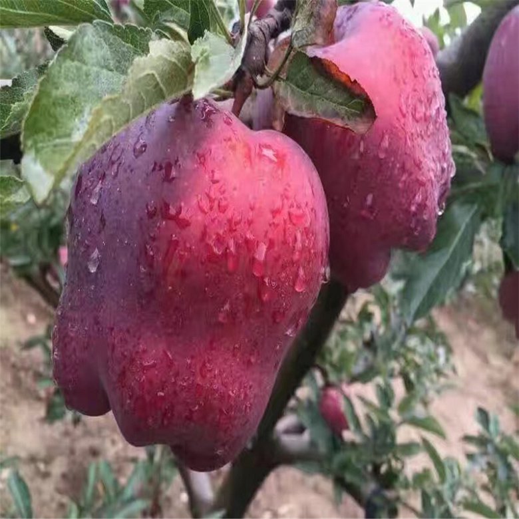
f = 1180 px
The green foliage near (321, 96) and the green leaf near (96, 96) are 7.2 cm apart.
